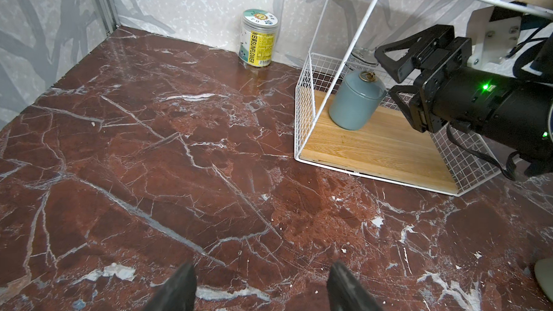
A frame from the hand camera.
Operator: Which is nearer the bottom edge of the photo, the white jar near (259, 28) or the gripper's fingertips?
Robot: The gripper's fingertips are nearer the bottom of the photo than the white jar near (259, 28).
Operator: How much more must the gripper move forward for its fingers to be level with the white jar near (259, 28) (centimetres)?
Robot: Around 43.3 centimetres forward.
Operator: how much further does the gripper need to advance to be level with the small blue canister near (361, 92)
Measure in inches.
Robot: Approx. 11.4 inches.
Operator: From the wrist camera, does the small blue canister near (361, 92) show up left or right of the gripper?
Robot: I'd say right.
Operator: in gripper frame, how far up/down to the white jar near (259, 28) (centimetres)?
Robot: Move 11.6 centimetres up.
